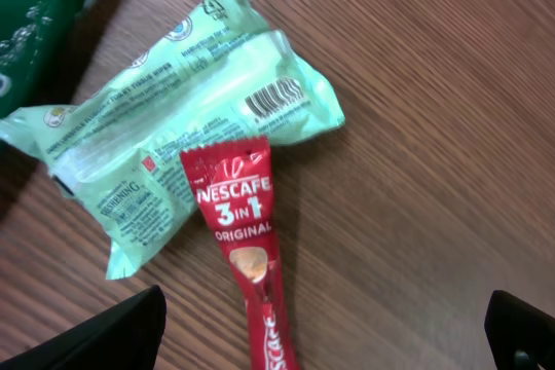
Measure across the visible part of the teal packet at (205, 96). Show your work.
True span ≈ 10.9 cm
Edges: (69, 195), (286, 39)
Apparent span = sqrt((286 - 69)^2 + (195 - 39)^2) = 267 px
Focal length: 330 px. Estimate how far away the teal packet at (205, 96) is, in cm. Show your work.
Depth = focal length * true span / apparent span = 330 * 10.9 / 267 = 13.5 cm
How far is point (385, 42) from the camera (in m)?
0.180
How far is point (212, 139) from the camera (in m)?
0.132
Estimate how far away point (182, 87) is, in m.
0.130
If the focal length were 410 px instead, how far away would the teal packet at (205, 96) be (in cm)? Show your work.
Depth = focal length * true span / apparent span = 410 * 10.9 / 267 = 16.7 cm
